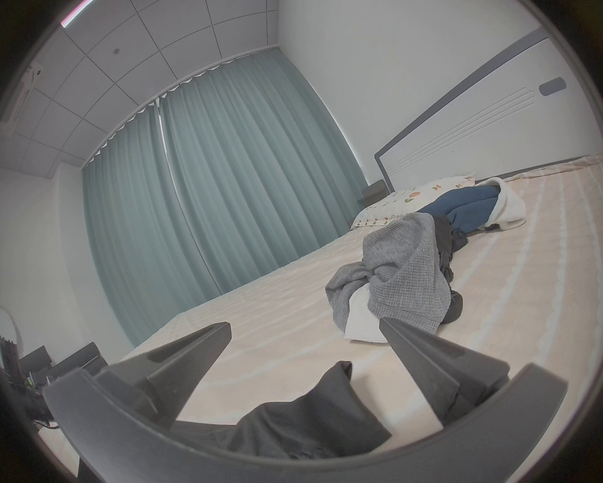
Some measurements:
Of the point at (351, 331) and the point at (308, 138), the one sitting further away is the point at (308, 138).
The z-distance from the camera to the point at (249, 167) is 135 centimetres.
The camera's distance to the point at (380, 358) comes out to 15 centimetres.
In the real scene, the point at (249, 167) and the point at (383, 269) are separated by 146 centimetres, point to point.
From the lens, the point at (305, 293) is about 46 centimetres away.
distance from the point at (242, 187) to the point at (308, 138) is roughly 79 centimetres
Depth-wise, the point at (242, 187) exceeds the point at (383, 269) by 115 centimetres.
